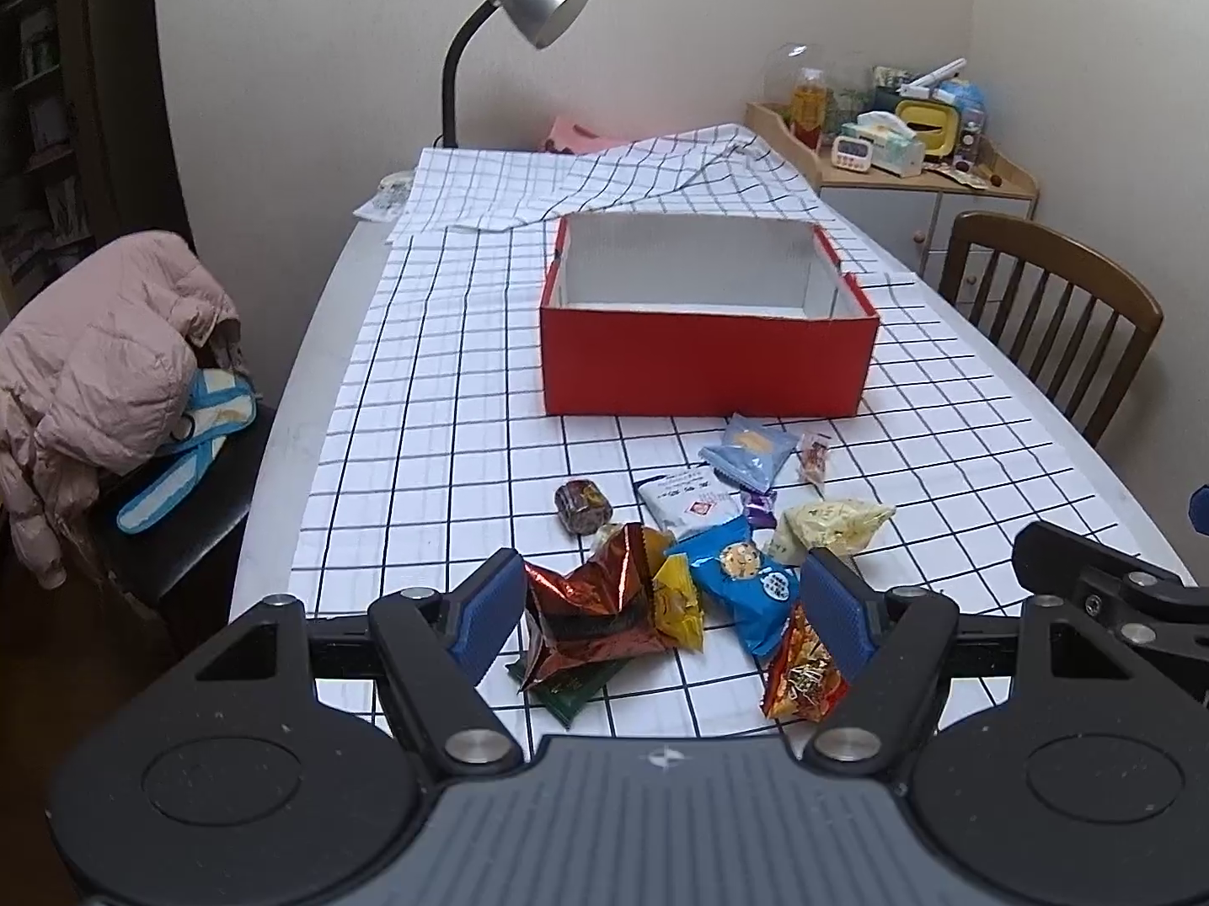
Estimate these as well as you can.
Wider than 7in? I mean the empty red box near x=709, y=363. Yep
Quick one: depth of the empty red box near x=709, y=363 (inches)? 20.5in
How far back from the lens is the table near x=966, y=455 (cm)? 53.6cm
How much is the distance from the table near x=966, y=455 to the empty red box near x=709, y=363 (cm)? 25.6cm
